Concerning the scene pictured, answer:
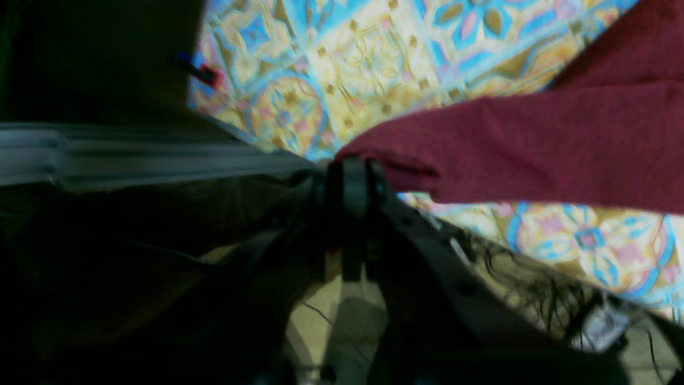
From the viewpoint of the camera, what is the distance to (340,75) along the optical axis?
243 millimetres

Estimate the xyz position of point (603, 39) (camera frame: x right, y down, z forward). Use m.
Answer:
(0.152, -0.092, 0.169)

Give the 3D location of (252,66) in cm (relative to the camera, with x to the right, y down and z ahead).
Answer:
(-9.2, -12.5, 28.0)

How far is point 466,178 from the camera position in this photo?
0.186 metres

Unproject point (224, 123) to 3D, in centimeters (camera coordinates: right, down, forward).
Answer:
(-12.8, -7.5, 30.2)

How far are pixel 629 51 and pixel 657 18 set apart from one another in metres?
0.020

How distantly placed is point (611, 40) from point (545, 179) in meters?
0.088

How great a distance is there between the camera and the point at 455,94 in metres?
0.207

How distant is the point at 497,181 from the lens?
188 millimetres

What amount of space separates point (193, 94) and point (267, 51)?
10.7 cm

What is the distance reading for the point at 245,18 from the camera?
0.913ft

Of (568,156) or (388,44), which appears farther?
(388,44)

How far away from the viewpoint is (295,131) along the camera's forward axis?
0.871 feet

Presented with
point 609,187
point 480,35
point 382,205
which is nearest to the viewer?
point 382,205

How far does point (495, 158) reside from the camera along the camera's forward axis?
18.2cm

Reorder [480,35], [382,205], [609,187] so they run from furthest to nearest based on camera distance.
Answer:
[480,35] → [609,187] → [382,205]

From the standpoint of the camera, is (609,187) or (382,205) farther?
(609,187)

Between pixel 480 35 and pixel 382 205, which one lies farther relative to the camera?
pixel 480 35

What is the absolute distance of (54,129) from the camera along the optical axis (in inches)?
13.05

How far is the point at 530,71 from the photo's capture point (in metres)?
0.186

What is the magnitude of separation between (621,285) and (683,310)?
3.2cm

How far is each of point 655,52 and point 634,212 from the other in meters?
0.091

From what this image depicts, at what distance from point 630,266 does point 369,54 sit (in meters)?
0.227
